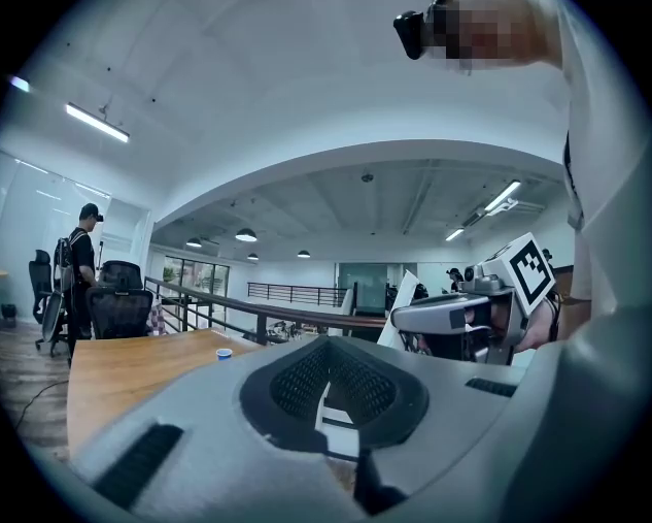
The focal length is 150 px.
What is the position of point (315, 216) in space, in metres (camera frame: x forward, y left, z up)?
(5.402, 0.368, 1.620)

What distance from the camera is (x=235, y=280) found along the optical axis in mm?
7924

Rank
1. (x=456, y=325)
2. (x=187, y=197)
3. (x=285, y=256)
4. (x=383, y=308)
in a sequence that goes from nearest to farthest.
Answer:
(x=456, y=325), (x=187, y=197), (x=383, y=308), (x=285, y=256)

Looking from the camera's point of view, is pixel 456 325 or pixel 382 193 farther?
pixel 382 193

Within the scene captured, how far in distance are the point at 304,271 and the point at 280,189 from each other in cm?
430.6

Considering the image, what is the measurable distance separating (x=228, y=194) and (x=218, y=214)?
426.2cm

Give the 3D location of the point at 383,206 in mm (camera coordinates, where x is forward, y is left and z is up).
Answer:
(4503, -1785, 1697)

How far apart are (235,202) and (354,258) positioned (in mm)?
5073

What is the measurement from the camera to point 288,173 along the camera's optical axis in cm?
131.5

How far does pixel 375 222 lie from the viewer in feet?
18.494

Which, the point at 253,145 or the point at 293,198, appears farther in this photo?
the point at 293,198

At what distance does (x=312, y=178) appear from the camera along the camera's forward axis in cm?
344.4

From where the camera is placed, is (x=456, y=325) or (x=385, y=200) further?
(x=385, y=200)

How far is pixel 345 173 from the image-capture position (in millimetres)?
3221

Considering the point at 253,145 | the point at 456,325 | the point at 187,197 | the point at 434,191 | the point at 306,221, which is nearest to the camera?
the point at 456,325

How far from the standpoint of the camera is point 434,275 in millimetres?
5832

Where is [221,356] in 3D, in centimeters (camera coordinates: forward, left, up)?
(57.2, 48.0, -43.7)

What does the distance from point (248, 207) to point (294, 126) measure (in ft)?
13.550

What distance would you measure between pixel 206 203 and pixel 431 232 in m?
7.372

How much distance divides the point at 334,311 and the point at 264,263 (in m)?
4.341

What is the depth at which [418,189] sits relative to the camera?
11.146ft

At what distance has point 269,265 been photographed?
7797 mm

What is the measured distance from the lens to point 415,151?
92.9 centimetres
